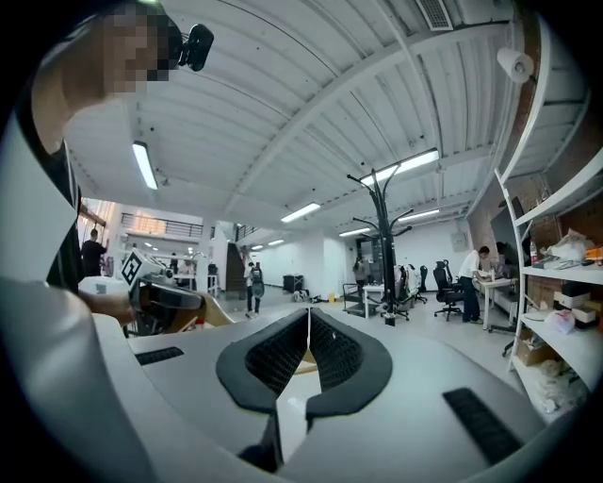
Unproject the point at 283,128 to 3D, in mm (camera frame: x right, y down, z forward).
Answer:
(-298, -1362, 1463)

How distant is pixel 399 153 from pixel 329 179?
1.33 metres

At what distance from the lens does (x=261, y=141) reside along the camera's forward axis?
167.9cm

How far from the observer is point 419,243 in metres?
4.52

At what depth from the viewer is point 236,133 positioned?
4.860 feet

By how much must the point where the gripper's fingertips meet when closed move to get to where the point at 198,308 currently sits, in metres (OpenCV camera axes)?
(-0.151, 0.046, 0.058)

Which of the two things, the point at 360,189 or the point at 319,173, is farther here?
the point at 360,189

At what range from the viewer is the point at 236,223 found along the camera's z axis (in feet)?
12.58

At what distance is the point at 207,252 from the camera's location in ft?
10.80

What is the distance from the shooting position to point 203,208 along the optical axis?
132.49 inches

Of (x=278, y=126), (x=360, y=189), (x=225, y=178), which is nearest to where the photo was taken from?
(x=278, y=126)

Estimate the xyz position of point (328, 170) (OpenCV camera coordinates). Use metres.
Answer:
(0.368, -1.231, 2.341)

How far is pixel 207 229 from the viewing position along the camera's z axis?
3.38m

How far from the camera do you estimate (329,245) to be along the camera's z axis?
16.486 ft

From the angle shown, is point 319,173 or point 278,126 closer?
point 278,126

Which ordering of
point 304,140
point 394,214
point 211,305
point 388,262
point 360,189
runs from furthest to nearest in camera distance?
point 394,214 → point 360,189 → point 304,140 → point 388,262 → point 211,305

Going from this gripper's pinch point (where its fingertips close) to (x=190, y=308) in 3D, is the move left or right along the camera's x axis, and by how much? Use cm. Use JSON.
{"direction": "left", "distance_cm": 16.3}

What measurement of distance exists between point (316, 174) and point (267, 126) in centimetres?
121.2

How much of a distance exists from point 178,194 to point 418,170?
201.64 inches

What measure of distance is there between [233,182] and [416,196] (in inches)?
173.25

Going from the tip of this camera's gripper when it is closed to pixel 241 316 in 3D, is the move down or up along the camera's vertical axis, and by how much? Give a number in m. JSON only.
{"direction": "down", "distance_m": 1.899}

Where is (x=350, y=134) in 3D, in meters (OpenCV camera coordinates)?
(0.561, -1.395, 1.579)

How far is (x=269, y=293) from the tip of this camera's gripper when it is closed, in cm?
554.4

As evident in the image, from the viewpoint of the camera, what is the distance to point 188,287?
10.387ft

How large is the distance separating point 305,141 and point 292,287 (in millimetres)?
4733

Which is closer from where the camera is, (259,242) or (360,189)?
(360,189)

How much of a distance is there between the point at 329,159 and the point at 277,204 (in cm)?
188.8
